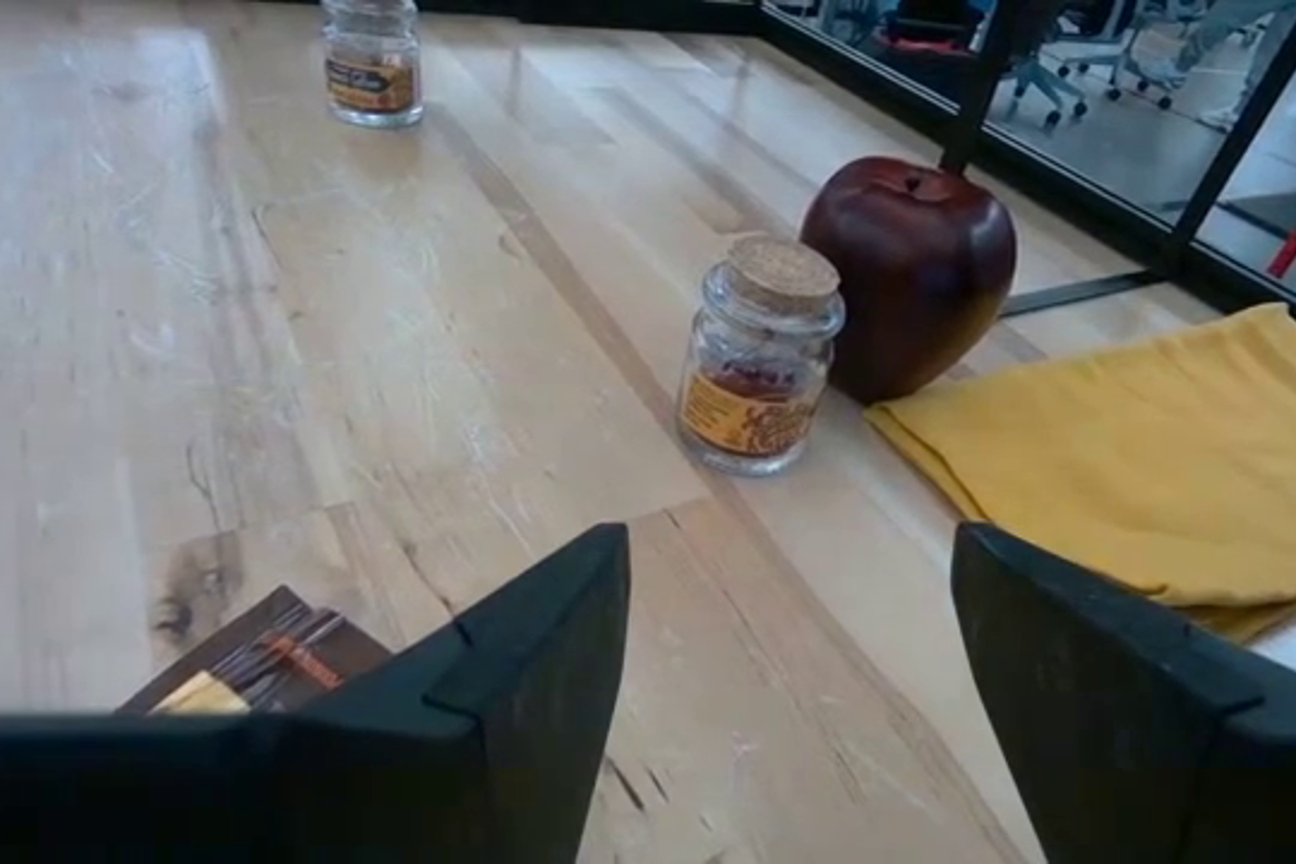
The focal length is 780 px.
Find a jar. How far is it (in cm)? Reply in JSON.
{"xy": [762, 354], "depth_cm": 20.4}
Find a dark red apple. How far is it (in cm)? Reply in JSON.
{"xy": [915, 272], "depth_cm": 22.3}
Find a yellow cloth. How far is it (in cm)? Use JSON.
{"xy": [1186, 457], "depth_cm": 27.0}
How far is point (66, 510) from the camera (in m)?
0.175
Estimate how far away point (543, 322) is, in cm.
26.7
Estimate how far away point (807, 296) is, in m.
0.200
